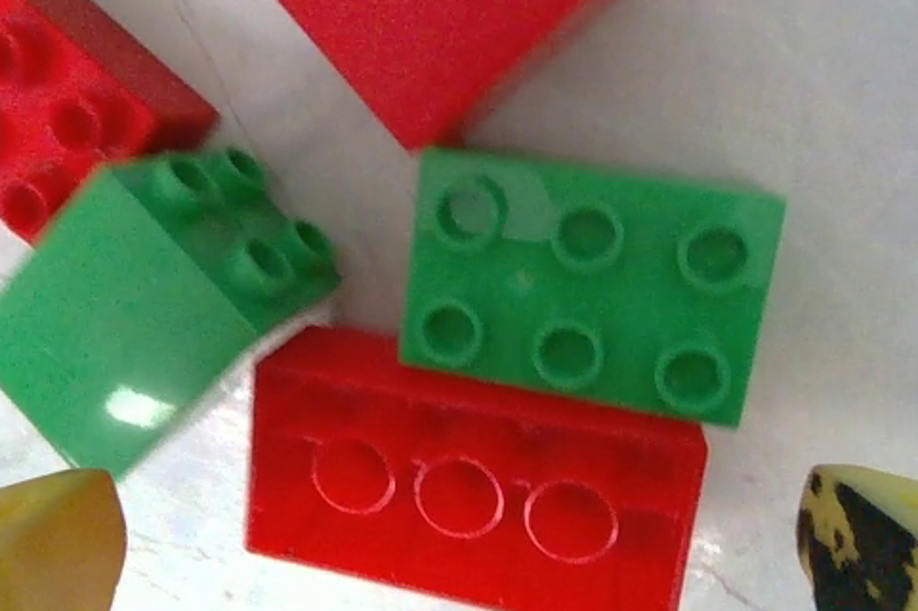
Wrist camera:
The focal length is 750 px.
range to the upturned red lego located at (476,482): 10.8 centimetres.
